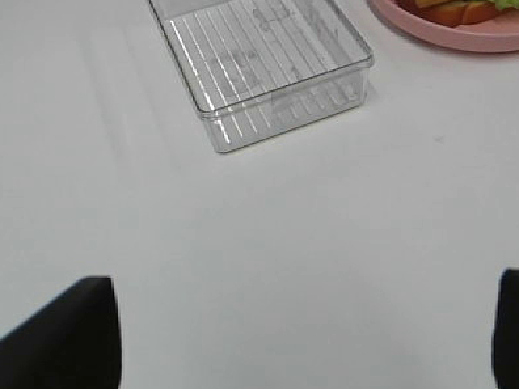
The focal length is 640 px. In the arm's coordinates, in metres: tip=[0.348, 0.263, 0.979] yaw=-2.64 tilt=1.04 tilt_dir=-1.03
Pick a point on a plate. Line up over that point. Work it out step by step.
Plate: at (484, 33)
Going straight down, the gripper lands: below the image
Gap right in the image ≈ 0.132 m
Gap up in the image ≈ 0.334 m
Image right, in the arm's axes = (cos(yaw), sin(yaw)) = (cos(-2.64), sin(-2.64)) = (-0.877, -0.481)
Image up, in the arm's axes = (-sin(yaw), cos(yaw)) = (0.481, -0.877)
Move = gap right × image right + gap up × image up = 0.132 × (-0.877, -0.481) + 0.334 × (0.481, -0.877) = (0.045, -0.356) m
Target = tip + move = (0.348, 0.263) + (0.045, -0.356) = (0.393, -0.093) m
Length of the move = √(0.045² + (-0.356)²) = 0.359 m
Lined up to begin with (within 0.02 m)? 0.359 ≥ 0.02, so no
